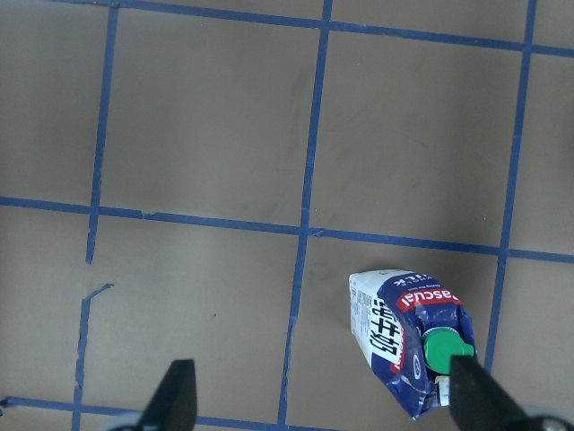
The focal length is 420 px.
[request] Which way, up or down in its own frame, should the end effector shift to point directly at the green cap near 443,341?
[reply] Go down.
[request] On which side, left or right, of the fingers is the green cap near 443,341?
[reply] From what I can see, right.
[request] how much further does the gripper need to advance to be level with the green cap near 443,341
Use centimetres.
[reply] Close to 14.3 cm.
